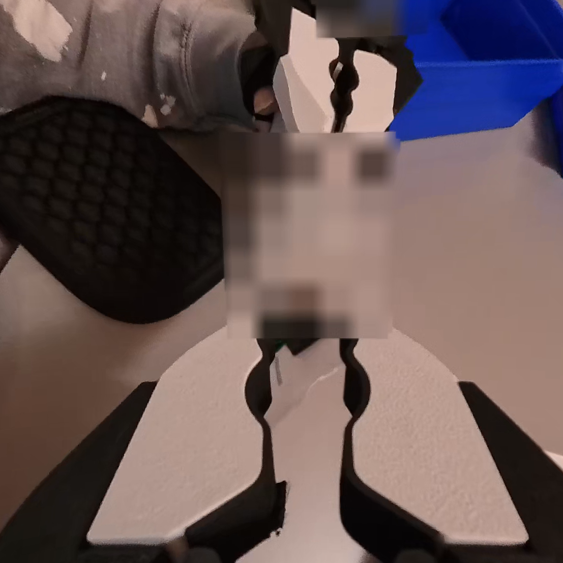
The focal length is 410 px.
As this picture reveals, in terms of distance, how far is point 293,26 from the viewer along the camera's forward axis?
217 millimetres

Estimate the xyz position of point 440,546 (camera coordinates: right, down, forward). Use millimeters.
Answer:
(24, 41, 55)

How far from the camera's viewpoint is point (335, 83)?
0.23 m

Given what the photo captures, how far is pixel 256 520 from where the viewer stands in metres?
0.07

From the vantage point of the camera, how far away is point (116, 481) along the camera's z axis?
2.72 inches

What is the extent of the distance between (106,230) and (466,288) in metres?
0.32

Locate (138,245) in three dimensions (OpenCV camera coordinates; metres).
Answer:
(-0.096, -0.020, 0.293)

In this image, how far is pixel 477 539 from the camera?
5.6cm

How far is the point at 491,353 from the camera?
36.2 centimetres

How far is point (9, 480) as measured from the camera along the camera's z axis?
222 millimetres

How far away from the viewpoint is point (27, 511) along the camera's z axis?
0.07 metres

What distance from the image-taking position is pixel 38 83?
0.33 metres

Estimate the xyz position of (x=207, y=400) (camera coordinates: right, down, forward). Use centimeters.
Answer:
(-1.6, 2.7, 8.7)
